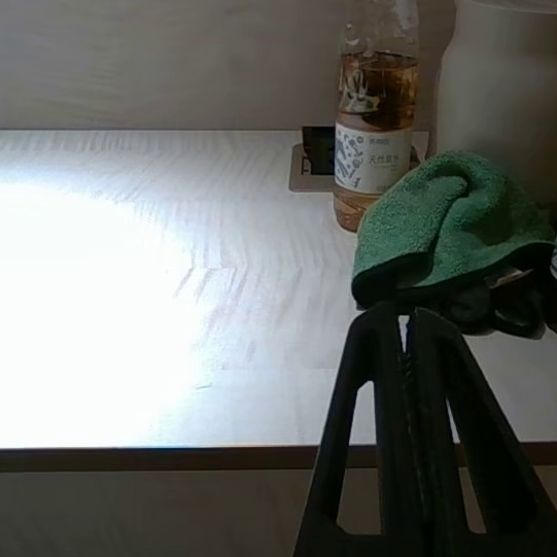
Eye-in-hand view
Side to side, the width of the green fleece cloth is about 14 cm.
